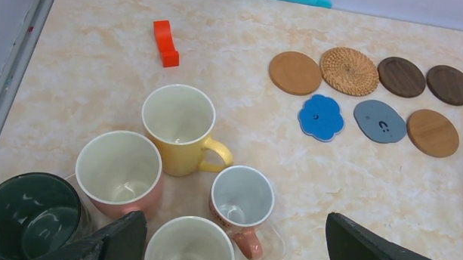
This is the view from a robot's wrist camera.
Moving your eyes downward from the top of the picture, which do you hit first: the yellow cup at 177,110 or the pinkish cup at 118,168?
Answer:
the yellow cup
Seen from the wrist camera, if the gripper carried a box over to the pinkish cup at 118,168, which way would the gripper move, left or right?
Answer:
left
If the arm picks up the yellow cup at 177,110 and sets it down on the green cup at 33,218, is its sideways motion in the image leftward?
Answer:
yes
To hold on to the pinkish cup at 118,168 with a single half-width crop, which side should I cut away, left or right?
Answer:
right
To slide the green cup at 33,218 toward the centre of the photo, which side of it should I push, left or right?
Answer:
left
